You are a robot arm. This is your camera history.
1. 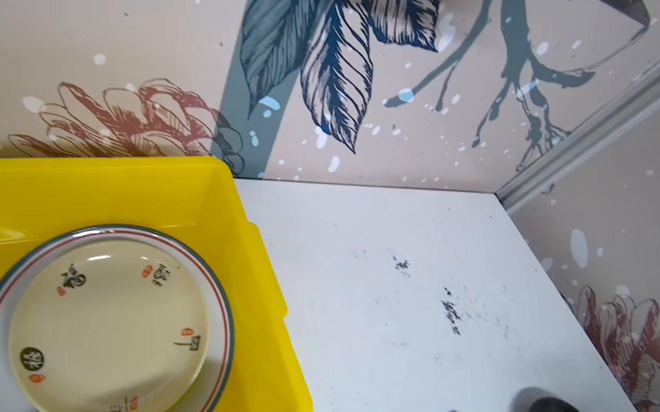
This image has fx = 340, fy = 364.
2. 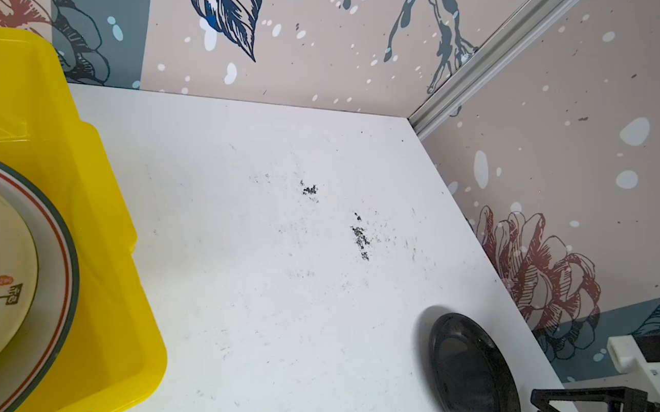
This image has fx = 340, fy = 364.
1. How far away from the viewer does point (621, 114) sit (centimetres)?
57.8 cm
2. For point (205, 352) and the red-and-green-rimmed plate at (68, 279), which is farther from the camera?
Point (205, 352)
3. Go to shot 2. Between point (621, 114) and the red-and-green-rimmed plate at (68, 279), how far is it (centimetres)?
70.8 cm
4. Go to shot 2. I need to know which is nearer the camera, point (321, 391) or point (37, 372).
Point (37, 372)
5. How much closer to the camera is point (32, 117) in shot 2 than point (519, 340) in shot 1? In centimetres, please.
31.7 cm
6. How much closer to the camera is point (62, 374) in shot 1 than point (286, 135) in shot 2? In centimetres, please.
26.5 cm
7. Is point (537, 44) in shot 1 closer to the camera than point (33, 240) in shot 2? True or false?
False
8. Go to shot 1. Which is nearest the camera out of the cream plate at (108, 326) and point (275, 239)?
The cream plate at (108, 326)
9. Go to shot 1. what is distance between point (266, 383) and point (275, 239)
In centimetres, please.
19.5 cm
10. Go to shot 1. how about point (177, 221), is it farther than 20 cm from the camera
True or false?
True
